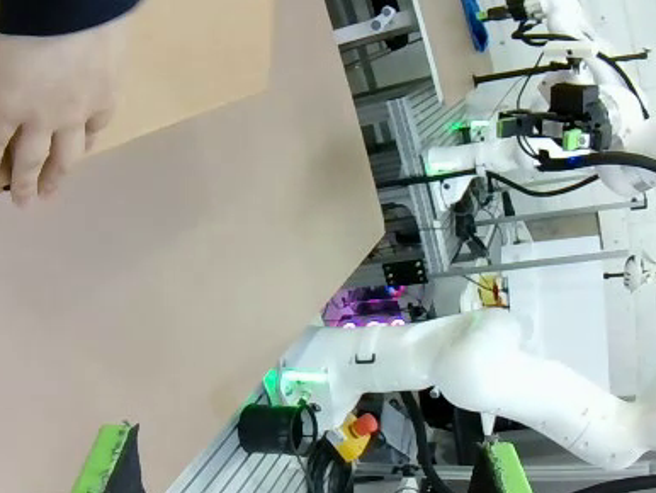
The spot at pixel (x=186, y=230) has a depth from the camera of 0.652m.
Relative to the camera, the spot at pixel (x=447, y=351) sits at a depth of 0.919m.
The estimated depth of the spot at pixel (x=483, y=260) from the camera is 2.209m.
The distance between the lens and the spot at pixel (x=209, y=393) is 0.654m.
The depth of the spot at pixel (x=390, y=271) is 2.255m.
